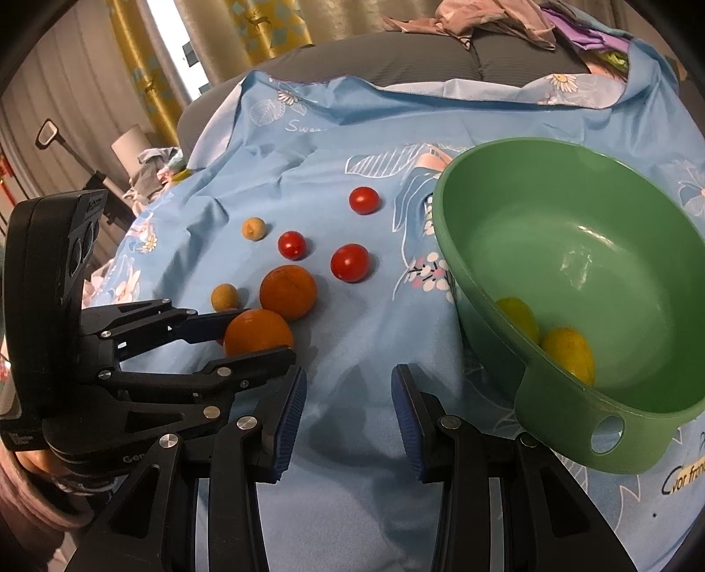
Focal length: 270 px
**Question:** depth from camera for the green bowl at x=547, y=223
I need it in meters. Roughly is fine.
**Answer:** 0.17 m

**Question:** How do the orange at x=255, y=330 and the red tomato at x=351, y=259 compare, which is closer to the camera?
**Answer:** the orange

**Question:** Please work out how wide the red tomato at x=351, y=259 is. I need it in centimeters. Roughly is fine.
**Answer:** 3 cm

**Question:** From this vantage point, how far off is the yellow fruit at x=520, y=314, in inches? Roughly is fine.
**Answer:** 5 in

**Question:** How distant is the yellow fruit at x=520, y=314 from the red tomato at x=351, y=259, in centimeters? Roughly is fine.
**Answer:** 12 cm

